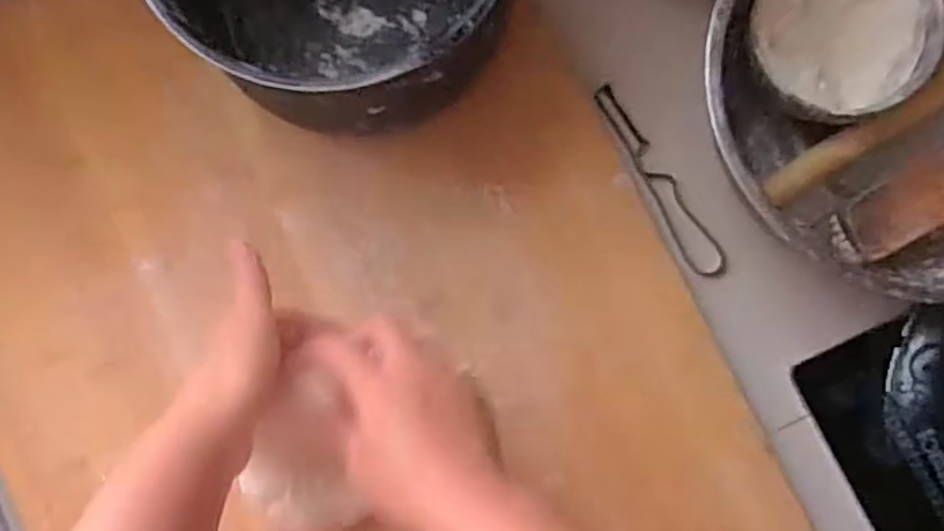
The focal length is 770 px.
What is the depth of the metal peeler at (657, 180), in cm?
56.1
